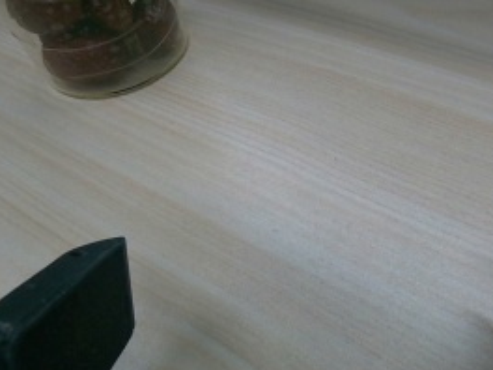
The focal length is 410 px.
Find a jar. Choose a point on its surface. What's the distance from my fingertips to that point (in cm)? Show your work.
Where the fingertips would meet: at (321, 247), depth ≈ 11.2 cm
Jar: at (107, 43), depth ≈ 14.8 cm
Ahead = object depth − fingertip depth = 14.8 − 11.2 = 3.6 cm
Right of the fingertips ≈ -7.6 cm
Down from the fingertips ≈ -7.3 cm
Total distance = √(ahead² + right² + down²) = √(3.6² + (-7.6)² + (-7.3)²) = 11.1 cm
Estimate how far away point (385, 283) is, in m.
0.111
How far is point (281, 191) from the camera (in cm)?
13.1
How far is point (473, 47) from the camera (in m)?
0.163
